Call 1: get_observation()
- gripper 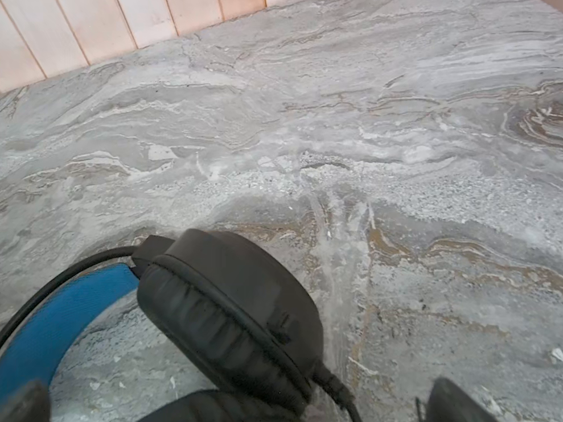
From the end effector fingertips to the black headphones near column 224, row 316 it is 2.5 inches.
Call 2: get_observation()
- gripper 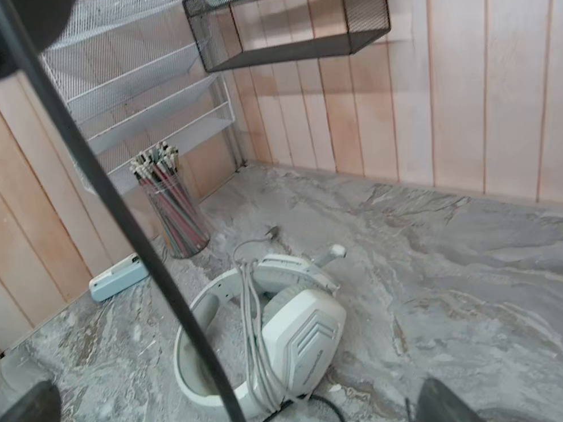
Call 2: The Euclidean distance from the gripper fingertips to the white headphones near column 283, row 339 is 11.5 inches.
